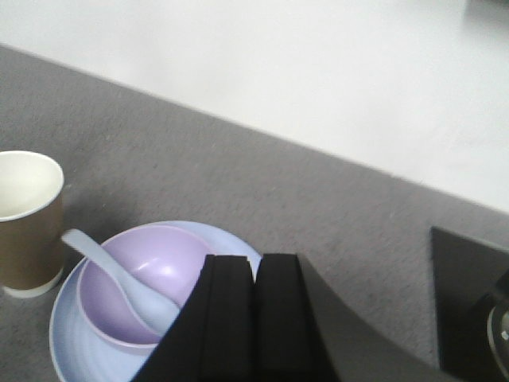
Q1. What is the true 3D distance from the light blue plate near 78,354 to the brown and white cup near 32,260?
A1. 0.095 m.

